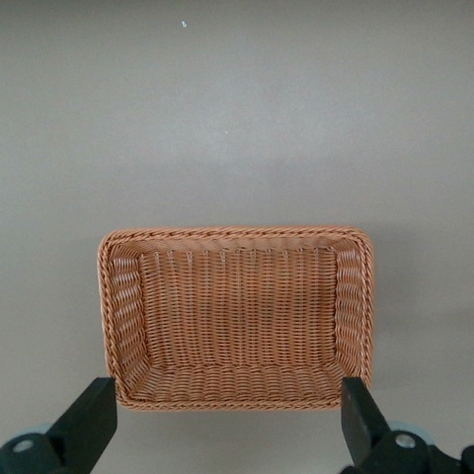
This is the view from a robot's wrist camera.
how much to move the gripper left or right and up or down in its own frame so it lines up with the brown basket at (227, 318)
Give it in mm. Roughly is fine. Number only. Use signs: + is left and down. (28, 80)
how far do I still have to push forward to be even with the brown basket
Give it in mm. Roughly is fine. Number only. 372
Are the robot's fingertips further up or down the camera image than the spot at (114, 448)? up
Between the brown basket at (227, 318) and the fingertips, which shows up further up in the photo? the brown basket at (227, 318)
